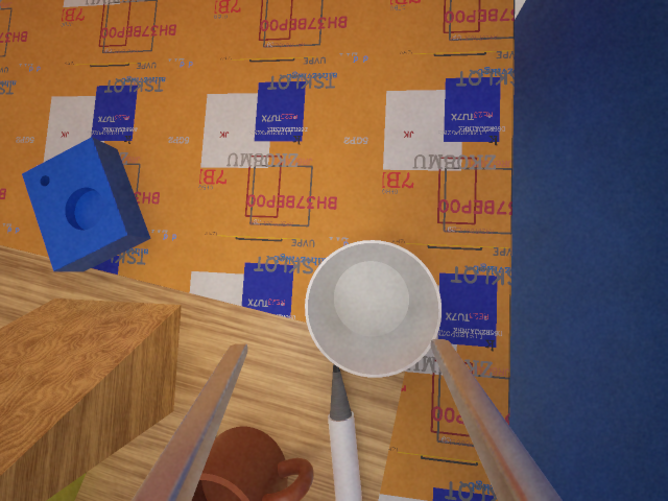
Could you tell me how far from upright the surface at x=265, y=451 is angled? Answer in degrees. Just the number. 2
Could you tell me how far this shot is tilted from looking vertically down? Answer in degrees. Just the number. 8
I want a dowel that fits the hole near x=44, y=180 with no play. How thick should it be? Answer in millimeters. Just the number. 9
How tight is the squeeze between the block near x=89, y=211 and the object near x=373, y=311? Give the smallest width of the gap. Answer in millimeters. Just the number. 157
